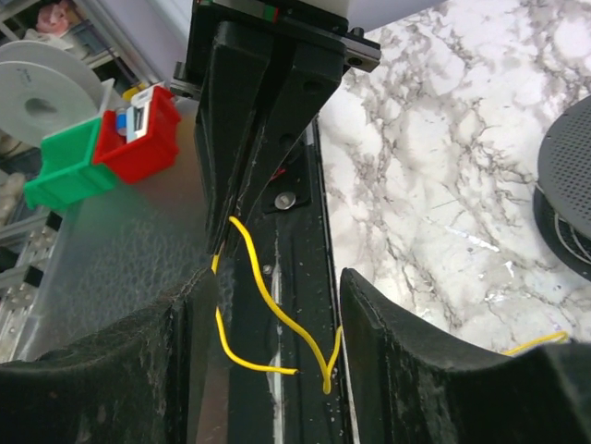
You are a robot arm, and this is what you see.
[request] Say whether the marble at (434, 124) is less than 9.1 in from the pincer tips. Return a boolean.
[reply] False
